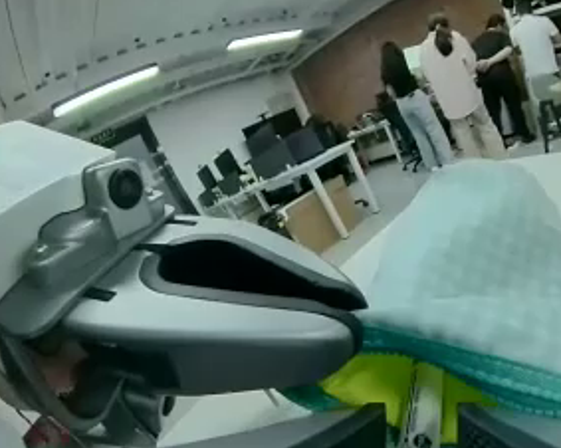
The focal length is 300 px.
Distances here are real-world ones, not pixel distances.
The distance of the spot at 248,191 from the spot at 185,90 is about 2.7 m.
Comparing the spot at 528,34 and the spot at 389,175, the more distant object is the spot at 389,175.
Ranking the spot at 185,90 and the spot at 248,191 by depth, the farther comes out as the spot at 185,90.
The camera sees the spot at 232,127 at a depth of 5.8 m.
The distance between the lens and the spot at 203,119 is 5.6 m.
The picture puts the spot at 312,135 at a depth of 2.8 m.
